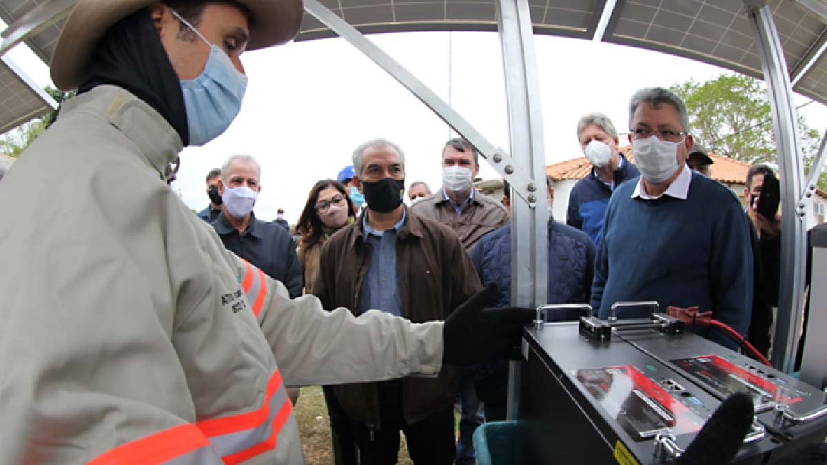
- How far does the eyeglasses located at (659, 133) extend at its longest?
- 14 cm
- Tell me if the black work glove located at (484, 330) would slide into a 6.1 cm opening without touching the sides. Yes or no?
- No
- The black work glove located at (484, 330) is how far from the camera?
- 103 cm
